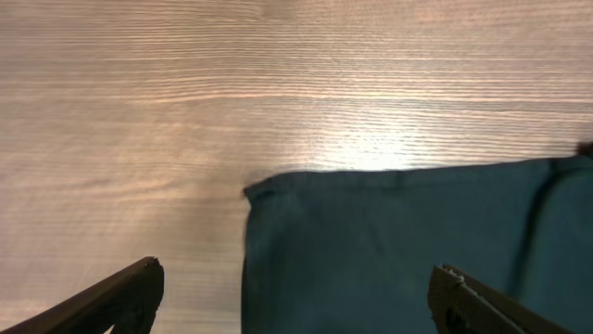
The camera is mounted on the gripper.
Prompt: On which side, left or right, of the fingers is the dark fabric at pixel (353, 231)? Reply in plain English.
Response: Right.

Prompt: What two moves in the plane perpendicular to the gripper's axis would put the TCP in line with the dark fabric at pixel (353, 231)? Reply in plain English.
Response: Move the gripper 5 cm right and 11 cm down.

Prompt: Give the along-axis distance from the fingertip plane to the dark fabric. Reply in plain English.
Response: Looks like 16 cm.

